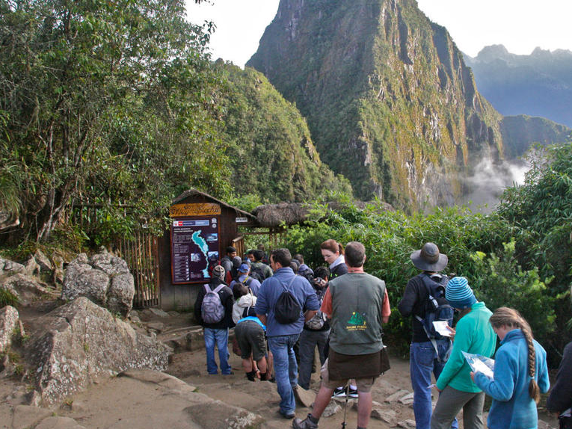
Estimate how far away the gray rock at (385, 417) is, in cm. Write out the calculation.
Edges: (371, 411), (397, 419)
Real span ≈ 25.4 cm
Span in pixels = √((397 − 371)² + (419 − 411)²) = 27 px
Focal length ≈ 420 px
Depth = focal length × real span ÷ span in pixels = 420 × 25.4 ÷ 27 = 395.1 cm
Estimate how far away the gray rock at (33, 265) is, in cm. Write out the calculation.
Edges: (32, 256), (32, 275)
Real span ≈ 29.8 cm
Span in pixels = 275 − 256 = 19 px
Depth = focal length × real span ÷ span in pixels = 420 × 29.8 ÷ 19 = 658.7 cm
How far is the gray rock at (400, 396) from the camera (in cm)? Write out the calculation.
Edges: (384, 399), (412, 397)
Real span ≈ 31.2 cm
Span in pixels = √((412 − 384)² + (399 − 397)²) = 28 px
Depth = focal length × real span ÷ span in pixels = 420 × 31.2 ÷ 28 = 468.0 cm
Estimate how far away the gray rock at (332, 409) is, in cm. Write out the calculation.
Edges: (335, 401), (324, 417)
Real span ≈ 18.8 cm
Span in pixels = √((335 − 324)² + (417 − 401)²) = 19 px
Depth = focal length × real span ÷ span in pixels = 420 × 18.8 ÷ 19 = 415.6 cm
